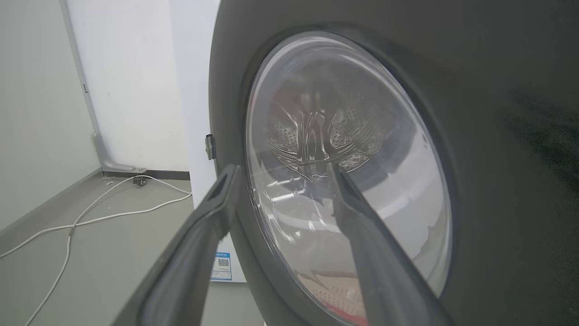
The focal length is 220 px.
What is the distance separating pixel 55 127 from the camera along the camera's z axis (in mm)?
860

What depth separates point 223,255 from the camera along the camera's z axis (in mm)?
580

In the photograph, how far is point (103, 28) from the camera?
88.1 cm

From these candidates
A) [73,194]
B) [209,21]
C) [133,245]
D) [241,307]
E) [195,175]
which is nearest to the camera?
[209,21]

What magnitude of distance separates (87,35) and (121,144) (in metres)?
0.489

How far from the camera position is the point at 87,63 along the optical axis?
3.085 ft

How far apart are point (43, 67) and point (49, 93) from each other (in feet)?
0.316

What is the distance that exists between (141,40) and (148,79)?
15.3cm

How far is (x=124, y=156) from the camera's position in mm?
1123

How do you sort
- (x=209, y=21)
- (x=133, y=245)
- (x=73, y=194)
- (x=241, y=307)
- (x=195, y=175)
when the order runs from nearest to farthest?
(x=209, y=21), (x=195, y=175), (x=241, y=307), (x=133, y=245), (x=73, y=194)

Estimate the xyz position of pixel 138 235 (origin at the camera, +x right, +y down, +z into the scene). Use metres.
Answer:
(-0.552, 0.294, 0.818)

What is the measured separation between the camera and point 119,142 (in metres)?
1.093

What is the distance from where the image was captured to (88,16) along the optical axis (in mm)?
863

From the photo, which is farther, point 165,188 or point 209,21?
point 165,188

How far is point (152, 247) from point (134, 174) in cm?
52.4

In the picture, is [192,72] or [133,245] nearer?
[192,72]

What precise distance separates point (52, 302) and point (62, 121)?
2.288ft

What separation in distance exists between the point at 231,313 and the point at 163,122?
86.4cm

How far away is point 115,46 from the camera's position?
2.992ft

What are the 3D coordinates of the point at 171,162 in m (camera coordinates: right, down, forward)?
(-0.595, 0.031, 1.143)

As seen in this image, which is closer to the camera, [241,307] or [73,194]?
[241,307]

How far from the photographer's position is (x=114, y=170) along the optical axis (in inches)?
43.88

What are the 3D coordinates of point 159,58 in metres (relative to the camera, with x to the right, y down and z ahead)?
(-0.541, -0.417, 0.933)
